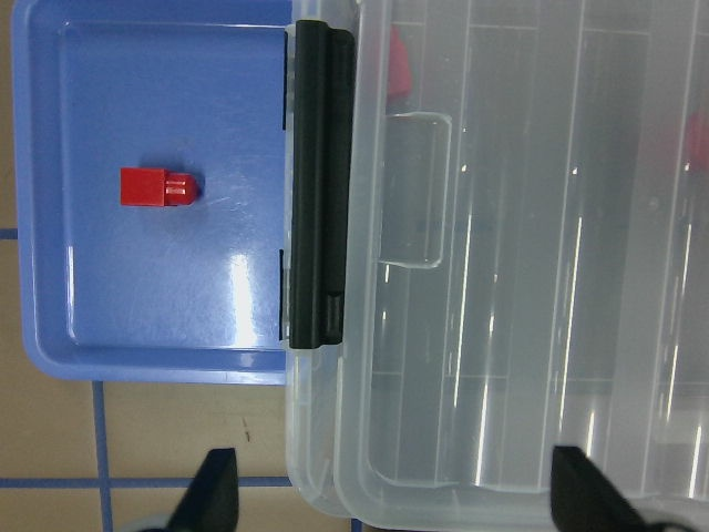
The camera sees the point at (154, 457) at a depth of 48 centimetres.
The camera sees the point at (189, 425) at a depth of 47 centimetres.
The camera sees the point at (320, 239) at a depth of 29 centimetres.
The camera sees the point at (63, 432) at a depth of 47 centimetres.
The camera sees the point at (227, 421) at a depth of 47 centimetres.
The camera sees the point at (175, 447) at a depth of 47 centimetres.
